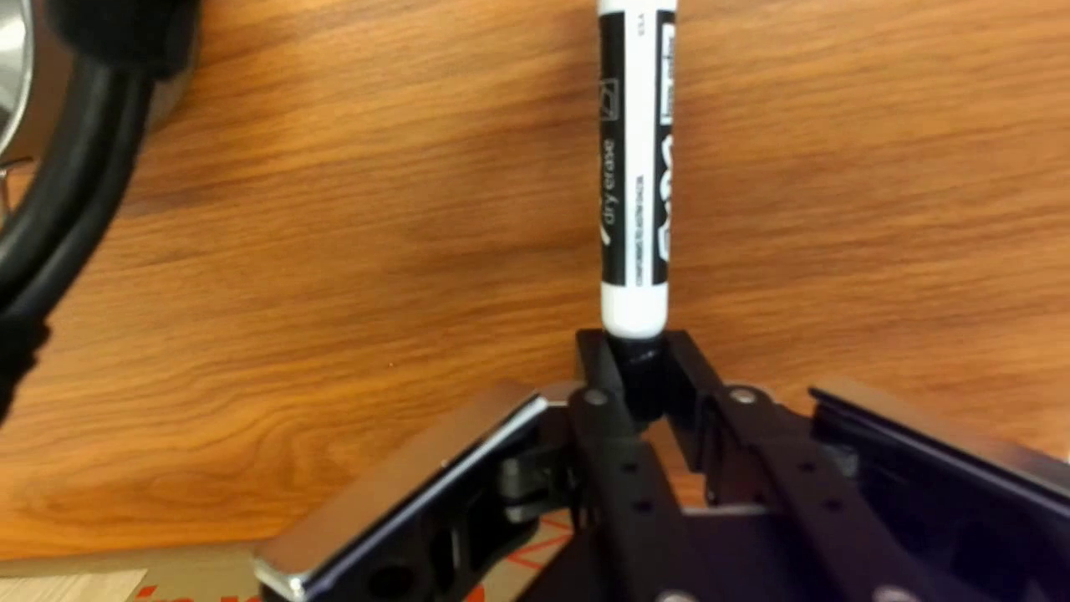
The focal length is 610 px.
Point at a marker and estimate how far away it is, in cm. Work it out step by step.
Location: (638, 159)
Endpoints: (600, 173), (672, 173)
Size in pixels = 672 - 600 = 72 px
Physical size ≈ 1.7 cm
Distance = focal length * physical size / size in pixels = 610 * 1.7 / 72 = 14.4 cm
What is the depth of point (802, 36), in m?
0.173
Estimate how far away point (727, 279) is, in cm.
20.2
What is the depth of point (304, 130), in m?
0.199
